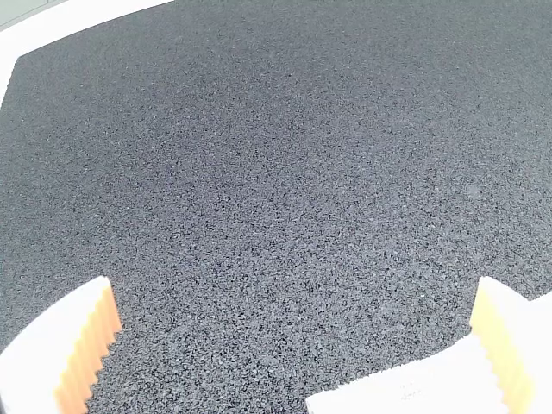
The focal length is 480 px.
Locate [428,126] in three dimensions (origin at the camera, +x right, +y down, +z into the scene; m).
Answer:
(0.109, -0.076, 0.387)

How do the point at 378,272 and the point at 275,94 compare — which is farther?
the point at 275,94

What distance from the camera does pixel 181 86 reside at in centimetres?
44.2

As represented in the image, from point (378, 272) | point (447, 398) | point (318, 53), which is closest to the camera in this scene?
point (447, 398)

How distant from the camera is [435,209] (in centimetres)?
32.7

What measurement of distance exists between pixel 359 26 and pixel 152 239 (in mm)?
352

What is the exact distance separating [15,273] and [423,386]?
296 millimetres

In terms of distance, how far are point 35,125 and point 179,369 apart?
0.328 metres

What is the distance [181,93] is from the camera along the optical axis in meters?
0.434

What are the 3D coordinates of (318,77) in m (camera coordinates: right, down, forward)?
(0.017, -0.133, 0.441)

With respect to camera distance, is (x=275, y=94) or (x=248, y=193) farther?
(x=275, y=94)

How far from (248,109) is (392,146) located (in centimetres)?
13.0

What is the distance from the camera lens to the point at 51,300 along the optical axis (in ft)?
0.934

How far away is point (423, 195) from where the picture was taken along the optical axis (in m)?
0.336

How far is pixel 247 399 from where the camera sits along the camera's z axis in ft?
0.794

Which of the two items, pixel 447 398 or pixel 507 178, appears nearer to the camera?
pixel 447 398

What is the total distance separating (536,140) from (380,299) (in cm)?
22.4

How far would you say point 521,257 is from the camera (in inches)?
11.63

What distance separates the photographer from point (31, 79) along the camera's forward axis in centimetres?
49.4

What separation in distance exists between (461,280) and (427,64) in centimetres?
26.2

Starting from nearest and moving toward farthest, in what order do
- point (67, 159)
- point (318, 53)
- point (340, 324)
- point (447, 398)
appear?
1. point (447, 398)
2. point (340, 324)
3. point (67, 159)
4. point (318, 53)

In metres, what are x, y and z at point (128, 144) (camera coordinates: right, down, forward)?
(-0.151, -0.062, 0.389)

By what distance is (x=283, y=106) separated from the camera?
0.411 meters
